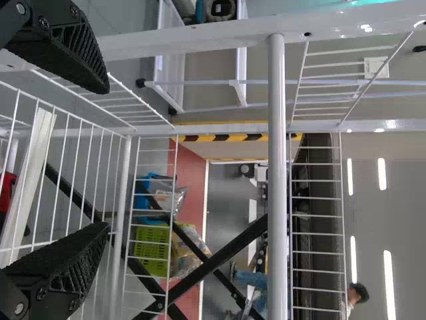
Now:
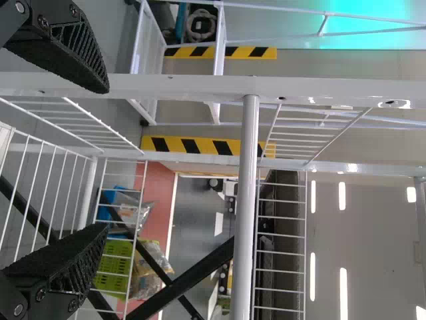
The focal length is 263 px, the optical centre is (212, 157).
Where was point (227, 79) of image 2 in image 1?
[249, 21]
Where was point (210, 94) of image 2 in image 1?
[232, 38]
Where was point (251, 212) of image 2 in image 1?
[282, 147]
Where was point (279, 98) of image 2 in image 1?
[305, 34]
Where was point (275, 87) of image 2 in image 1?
[300, 23]
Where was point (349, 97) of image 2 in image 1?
[381, 21]
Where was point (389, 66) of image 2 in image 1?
out of view
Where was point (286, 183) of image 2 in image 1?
[319, 146]
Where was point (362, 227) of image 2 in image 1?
[406, 205]
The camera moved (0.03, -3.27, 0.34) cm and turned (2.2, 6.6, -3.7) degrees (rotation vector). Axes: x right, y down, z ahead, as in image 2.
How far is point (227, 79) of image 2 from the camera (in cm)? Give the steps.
In image 1: (249, 21)
Lens distortion: small
Corrected for the turn = (249, 21) rotated by (-2.2, -6.6, 3.7) degrees = (226, 37)
Parallax in y = 37 − 79 = -42 px
Pixels from centre = 37 − 157 = -120 px
Depth = (focal length × move down − pixels from centre × move ahead) / parallax = (263 × (-3.27) − (-120) × 0.34) / (-42) = (-860.01 − (-40.8)) / (-42) = -819.21 / (-42) = 19.5 cm
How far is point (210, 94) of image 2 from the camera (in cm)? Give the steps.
In image 1: (232, 38)
Lens distortion: small
Corrected for the turn = (232, 38) rotated by (-2.2, -6.6, 3.7) degrees = (209, 51)
Parallax in y = 51 − 94 = -43 px
Pixels from centre = 51 − 157 = -106 px
Depth = (focal length × move down − pixels from centre × move ahead) / parallax = (263 × (-3.27) − (-106) × 0.34) / (-43) = (-860.01 − (-36.04)) / (-43) = -823.97 / (-43) = 19.2 cm
